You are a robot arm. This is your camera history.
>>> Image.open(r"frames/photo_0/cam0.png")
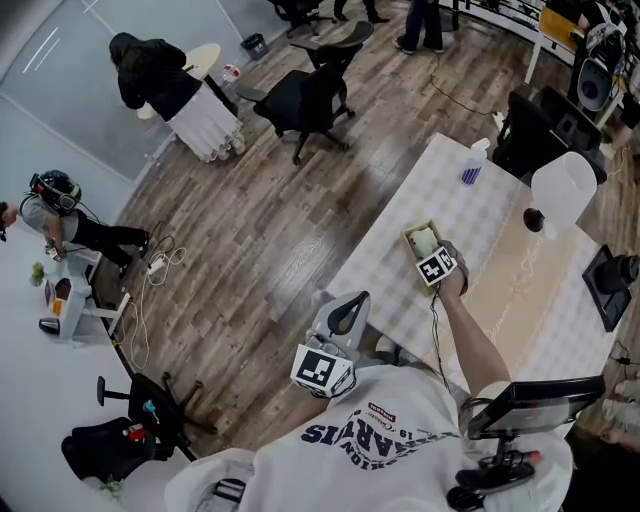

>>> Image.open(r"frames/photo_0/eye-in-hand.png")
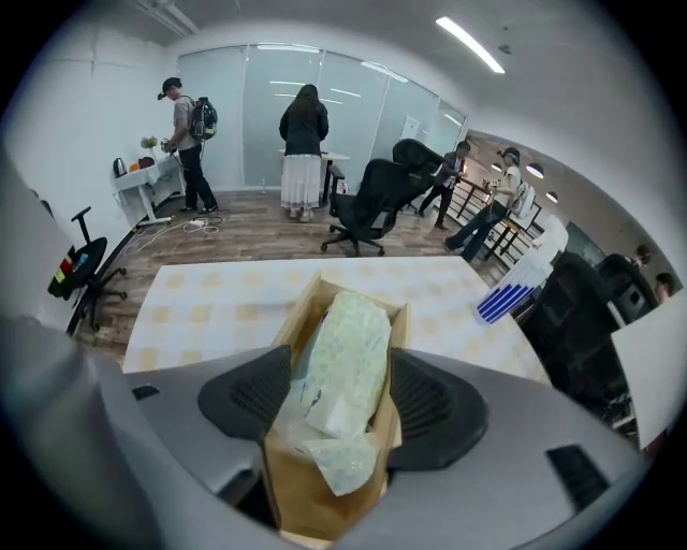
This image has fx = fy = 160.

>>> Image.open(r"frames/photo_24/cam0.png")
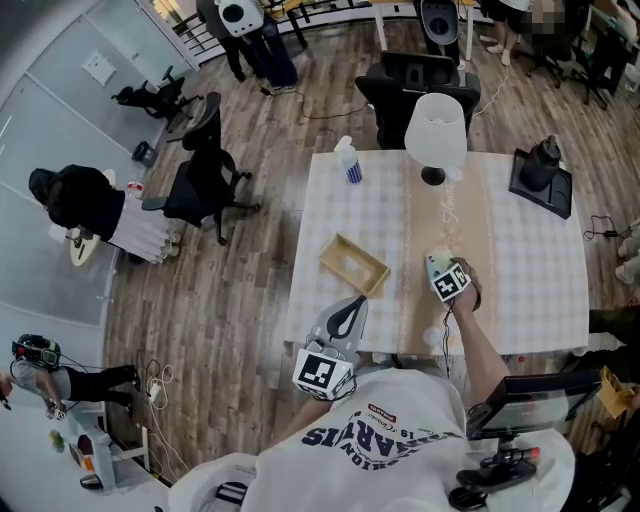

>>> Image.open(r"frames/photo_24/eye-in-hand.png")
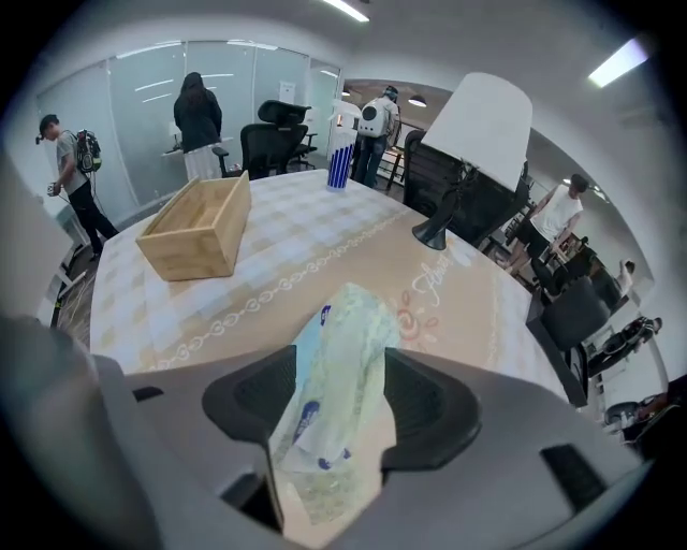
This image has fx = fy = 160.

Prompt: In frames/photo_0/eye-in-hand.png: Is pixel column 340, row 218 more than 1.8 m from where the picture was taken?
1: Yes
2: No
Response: 2

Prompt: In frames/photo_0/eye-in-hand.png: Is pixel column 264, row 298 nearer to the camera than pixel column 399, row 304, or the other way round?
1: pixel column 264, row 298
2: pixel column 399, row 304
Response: 1

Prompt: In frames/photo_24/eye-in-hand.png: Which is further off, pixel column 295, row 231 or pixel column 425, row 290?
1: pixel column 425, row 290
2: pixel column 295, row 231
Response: 2

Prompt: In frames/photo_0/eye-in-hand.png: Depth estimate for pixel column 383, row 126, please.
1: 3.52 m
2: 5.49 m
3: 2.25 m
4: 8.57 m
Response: 3

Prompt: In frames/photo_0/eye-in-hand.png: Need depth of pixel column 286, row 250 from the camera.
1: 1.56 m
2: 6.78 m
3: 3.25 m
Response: 1

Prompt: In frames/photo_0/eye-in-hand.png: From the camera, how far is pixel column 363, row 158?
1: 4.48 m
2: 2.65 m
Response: 2

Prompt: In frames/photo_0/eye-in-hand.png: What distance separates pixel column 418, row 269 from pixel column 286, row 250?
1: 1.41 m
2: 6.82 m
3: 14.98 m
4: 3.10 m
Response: 1

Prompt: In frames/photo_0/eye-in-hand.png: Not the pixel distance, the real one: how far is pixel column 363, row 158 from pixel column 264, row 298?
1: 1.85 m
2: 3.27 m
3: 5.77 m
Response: 2

